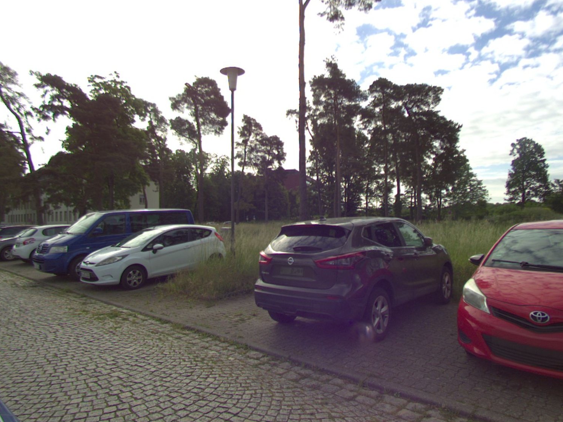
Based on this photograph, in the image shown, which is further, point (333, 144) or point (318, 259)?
point (333, 144)

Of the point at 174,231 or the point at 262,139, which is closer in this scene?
the point at 174,231

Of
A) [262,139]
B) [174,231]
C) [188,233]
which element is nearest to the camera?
[174,231]

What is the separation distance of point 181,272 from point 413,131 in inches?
1691

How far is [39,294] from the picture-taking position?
29.1ft

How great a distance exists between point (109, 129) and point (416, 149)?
3613 centimetres

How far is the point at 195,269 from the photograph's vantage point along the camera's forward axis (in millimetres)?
9035

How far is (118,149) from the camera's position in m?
36.1

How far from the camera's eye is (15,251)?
14.4 meters

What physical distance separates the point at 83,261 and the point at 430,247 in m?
7.90

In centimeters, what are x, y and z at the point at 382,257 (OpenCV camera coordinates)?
(130, 58, 484)

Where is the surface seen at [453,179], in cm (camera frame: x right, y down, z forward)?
(2175, -386, 4719)

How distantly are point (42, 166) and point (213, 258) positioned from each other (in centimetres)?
3233

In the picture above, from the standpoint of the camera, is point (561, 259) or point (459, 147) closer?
point (561, 259)

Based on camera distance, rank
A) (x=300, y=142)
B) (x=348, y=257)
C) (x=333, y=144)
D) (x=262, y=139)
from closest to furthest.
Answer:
(x=348, y=257) < (x=300, y=142) < (x=333, y=144) < (x=262, y=139)

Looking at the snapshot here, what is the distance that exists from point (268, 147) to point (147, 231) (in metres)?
60.1

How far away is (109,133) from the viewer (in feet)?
108

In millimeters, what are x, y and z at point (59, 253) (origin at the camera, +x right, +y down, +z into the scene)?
(-5956, 1100, 10209)

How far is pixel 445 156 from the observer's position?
4701 cm

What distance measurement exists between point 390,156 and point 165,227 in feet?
176

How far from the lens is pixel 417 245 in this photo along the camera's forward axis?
242 inches

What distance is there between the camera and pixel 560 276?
11.9 feet

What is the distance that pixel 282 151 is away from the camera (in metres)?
72.8
